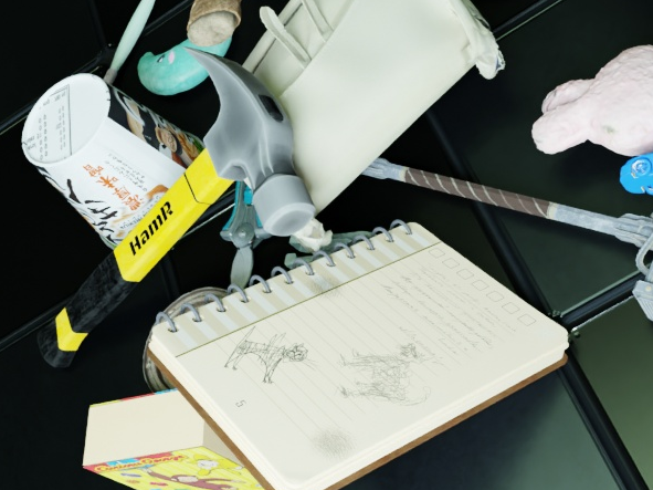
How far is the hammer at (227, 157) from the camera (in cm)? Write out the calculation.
Edges: (225, 58), (64, 366)
Physical span across the view ≈ 26.5 cm
Span in the image = √((225 − 64)² + (366 − 58)²) = 348 px
Focal length ≈ 1010 px
Distance from the camera = focal length × physical span / span in the image = 1010 × 26.5 / 348 = 76.9 cm
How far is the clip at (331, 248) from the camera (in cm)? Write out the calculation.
Edges: (283, 265), (372, 233)
Physical span across the view ≈ 7.1 cm
Span in the image = √((372 − 283)² + (265 − 233)²) = 95 px
Distance from the camera = focal length × physical span / span in the image = 1010 × 7.1 / 95 = 75.5 cm
